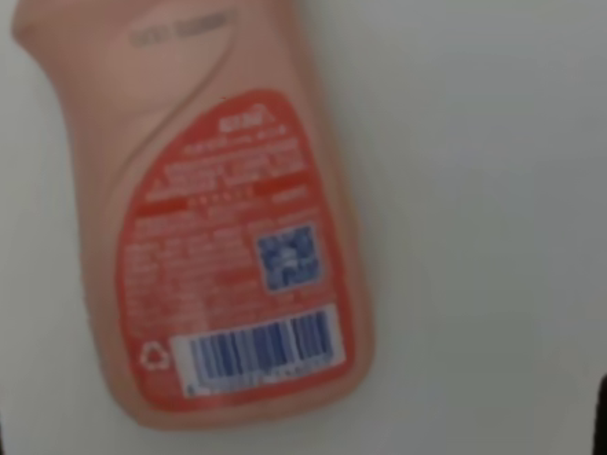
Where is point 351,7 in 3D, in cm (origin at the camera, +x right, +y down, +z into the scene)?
(1.0, -4.5, 16.9)

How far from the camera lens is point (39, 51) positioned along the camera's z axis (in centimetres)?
14.9

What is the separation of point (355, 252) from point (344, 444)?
59 mm

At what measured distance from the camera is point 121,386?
157 millimetres

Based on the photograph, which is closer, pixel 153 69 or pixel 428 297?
pixel 153 69

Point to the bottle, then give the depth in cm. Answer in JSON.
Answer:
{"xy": [208, 195], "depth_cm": 14.8}

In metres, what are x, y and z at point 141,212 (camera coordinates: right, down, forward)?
(-0.029, -0.003, 0.148)

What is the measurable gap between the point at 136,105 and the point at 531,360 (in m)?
0.107

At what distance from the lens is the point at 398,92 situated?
0.175 m

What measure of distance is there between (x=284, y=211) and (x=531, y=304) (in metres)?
0.069

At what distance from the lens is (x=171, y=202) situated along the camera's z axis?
147 mm

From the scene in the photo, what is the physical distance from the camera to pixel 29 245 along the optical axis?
17.8cm

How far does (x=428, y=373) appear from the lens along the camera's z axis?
0.631 ft

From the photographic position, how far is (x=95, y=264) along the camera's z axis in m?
0.153

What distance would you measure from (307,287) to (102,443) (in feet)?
0.246

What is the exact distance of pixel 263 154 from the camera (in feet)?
0.487

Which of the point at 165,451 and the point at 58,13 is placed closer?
the point at 58,13

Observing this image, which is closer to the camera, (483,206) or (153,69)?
(153,69)
